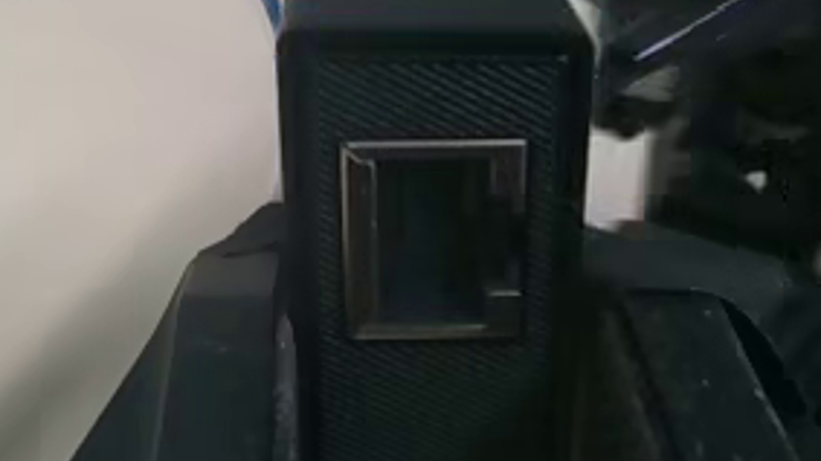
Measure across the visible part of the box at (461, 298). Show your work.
True size ≈ 2.1 cm
Edge pixels: (288, 298), (581, 298)
Apparent size = 581 - 288 = 293 px
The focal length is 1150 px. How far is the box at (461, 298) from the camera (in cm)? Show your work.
Depth = focal length * true size / apparent size = 1150 * 2.1 / 293 = 8.2 cm
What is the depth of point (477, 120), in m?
0.078
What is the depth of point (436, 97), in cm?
7.8
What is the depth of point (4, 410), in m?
0.233
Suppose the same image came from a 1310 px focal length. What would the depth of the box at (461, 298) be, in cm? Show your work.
Depth = focal length * true size / apparent size = 1310 * 2.1 / 293 = 9.4 cm
